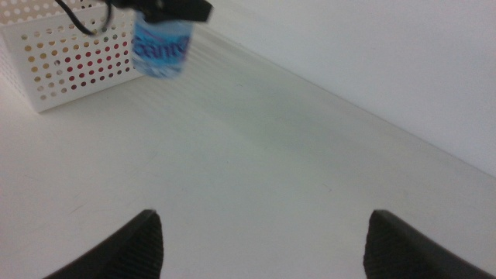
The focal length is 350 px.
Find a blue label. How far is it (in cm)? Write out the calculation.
Location: (160, 49)
Edge pixels: (134, 42), (186, 53)
Size in pixels = √((186 - 134)² + (53 - 42)²) = 53 px
Physical size ≈ 5.8 cm
Distance = focal length · physical size / size in pixels = 350 · 5.8 / 53 = 38.3 cm
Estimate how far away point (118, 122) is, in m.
0.557
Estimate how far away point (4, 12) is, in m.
0.583
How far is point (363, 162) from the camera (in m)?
0.536
